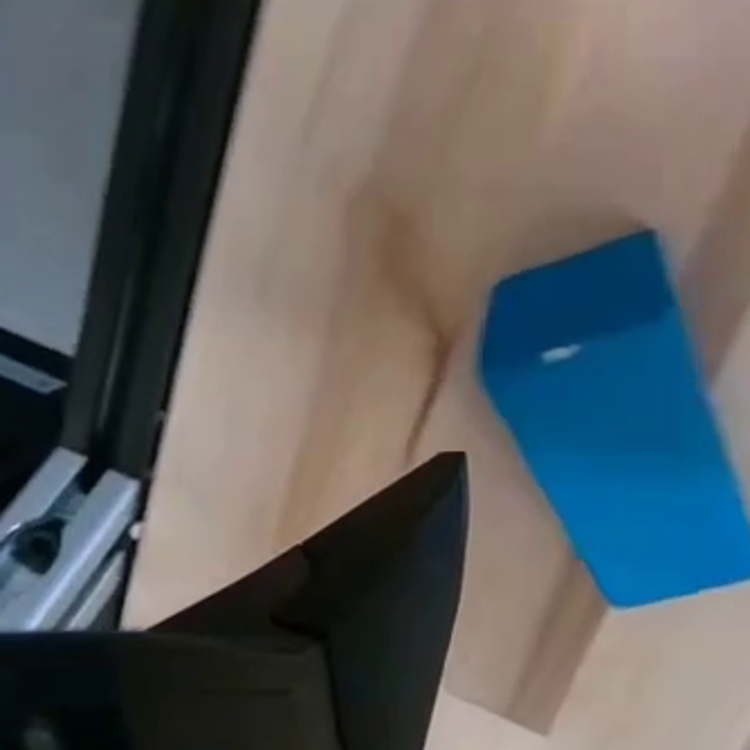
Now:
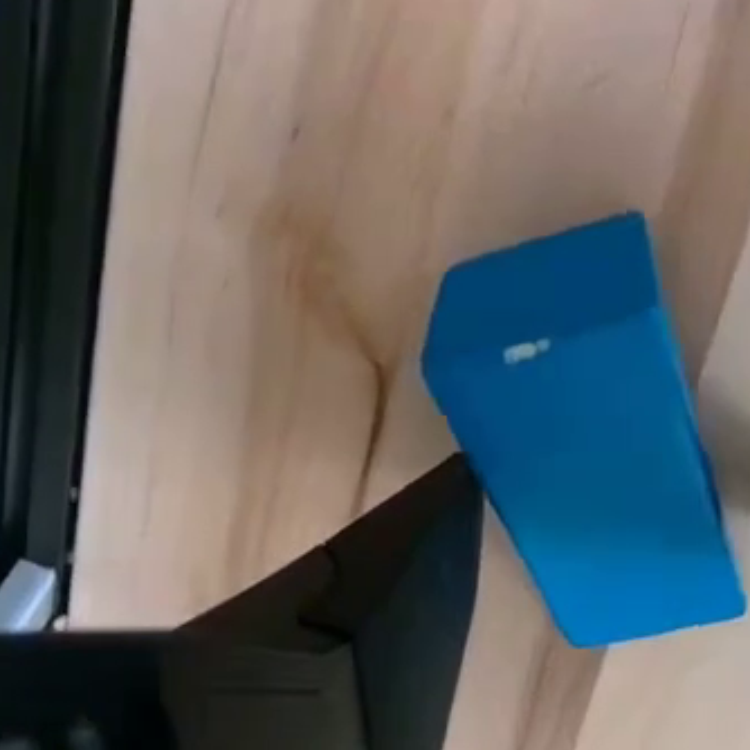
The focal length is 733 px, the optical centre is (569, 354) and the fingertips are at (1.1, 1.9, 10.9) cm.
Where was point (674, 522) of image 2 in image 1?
[696, 495]
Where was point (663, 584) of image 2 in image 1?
[680, 542]
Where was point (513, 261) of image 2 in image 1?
[556, 276]
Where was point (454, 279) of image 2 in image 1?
[506, 291]
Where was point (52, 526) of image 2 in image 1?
[140, 440]
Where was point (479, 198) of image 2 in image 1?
[541, 211]
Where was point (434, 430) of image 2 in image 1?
[482, 404]
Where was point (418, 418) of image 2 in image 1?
[470, 388]
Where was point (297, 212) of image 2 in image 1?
[386, 195]
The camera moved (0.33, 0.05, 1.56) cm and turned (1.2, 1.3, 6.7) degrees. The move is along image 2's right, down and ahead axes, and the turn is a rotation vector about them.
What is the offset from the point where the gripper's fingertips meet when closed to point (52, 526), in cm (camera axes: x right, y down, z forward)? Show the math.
Same point in image 1: (140, 440)
Lens distortion: small
Corrected for the turn = (140, 440) rotated by (-1.2, -1.3, -6.7) degrees = (130, 508)
Disparity in x = 130 - 52 = 78 px
Pixels from centre = 130 - 569 = -439 px
Depth = (focal length * move right - pixels from centre * move ahead) / disparity = (733 * 0.33 - (-439) * 1.56) / 78 = (241.89 - (-684.84)) / 78 = 926.73 / 78 = 11.9 cm
Right of the camera = (x - centre x) * depth / focal length = (52 - 569) * 11.9 / 733 = -8.4 cm
Down from the camera = (y - centre y) * depth / focal length = (526 - 354) * 11.9 / 733 = 2.8 cm
From the fingertips = (right, down, depth) - fingertips = (-8.4, 2.8, 11.9) - (1.1, 1.9, 10.9) = (-9.5, 0.9, 1.0) cm
Is that point where the fingertips would close? no
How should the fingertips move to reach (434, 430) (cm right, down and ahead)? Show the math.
Same point in image 1: (482, 404)
Lens distortion: small
Corrected for the turn = (482, 404) rotated by (-1.2, -1.3, -6.7) degrees = (472, 430)
Disparity in x = 472 - 434 = 38 px
Pixels from centre = 472 - 569 = -97 px
Depth = (focal length * move right - pixels from centre * move ahead) / disparity = (733 * 0.33 - (-97) * 1.56) / 38 = (241.89 - (-151.32)) / 38 = 393.21 / 38 = 10.3 cm
Right of the camera = (x - centre x) * depth / focal length = (434 - 569) * 10.3 / 733 = -1.9 cm
Down from the camera = (y - centre y) * depth / focal length = (430 - 354) * 10.3 / 733 = 1.1 cm
From the fingertips = (right, down, depth) - fingertips = (-1.9, 1.1, 10.3) - (1.1, 1.9, 10.9) = (-3.0, -0.8, -0.6) cm
Is that point where the fingertips would close? maybe
